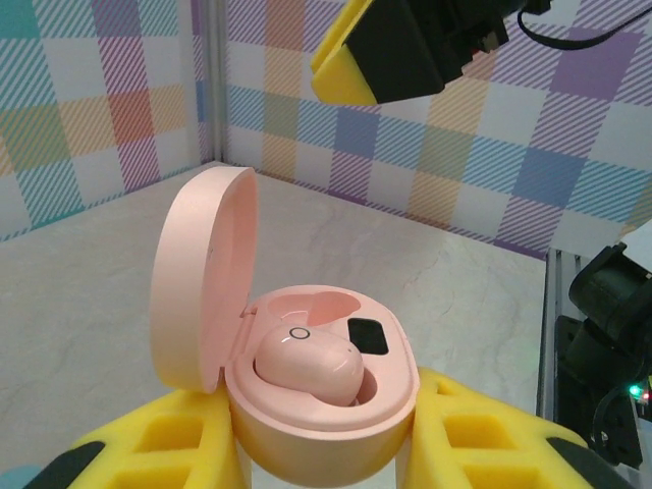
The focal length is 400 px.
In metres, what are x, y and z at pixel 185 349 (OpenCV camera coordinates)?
(-0.020, 0.015, 0.058)

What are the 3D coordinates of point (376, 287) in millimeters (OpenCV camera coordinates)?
(78, 58, 556)

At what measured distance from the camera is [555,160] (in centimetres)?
64.7

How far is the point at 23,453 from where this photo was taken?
0.317 metres

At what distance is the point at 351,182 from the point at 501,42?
640 millimetres

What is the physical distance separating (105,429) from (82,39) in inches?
28.83

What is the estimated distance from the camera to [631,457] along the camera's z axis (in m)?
0.357

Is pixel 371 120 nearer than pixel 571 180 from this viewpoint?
No

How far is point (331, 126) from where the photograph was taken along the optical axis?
2.659 feet

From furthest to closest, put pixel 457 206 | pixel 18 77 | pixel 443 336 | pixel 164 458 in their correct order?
pixel 457 206 > pixel 18 77 > pixel 443 336 > pixel 164 458

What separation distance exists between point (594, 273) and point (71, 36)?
29.95 inches

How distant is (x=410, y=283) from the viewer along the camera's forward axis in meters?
0.571

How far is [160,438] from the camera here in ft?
0.218

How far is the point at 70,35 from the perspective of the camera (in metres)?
0.598

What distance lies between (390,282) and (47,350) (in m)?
0.417

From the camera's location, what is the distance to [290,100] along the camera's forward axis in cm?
82.9

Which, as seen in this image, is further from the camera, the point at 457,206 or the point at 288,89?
the point at 288,89

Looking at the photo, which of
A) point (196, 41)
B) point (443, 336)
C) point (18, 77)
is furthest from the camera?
point (196, 41)

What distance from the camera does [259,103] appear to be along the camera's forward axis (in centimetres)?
86.7

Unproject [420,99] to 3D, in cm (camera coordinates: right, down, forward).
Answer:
(17.8, -26.1, 70.8)

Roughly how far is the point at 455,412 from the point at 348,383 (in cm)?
1.9

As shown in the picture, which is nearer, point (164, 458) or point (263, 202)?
point (164, 458)

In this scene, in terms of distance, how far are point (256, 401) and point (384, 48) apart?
0.185 metres
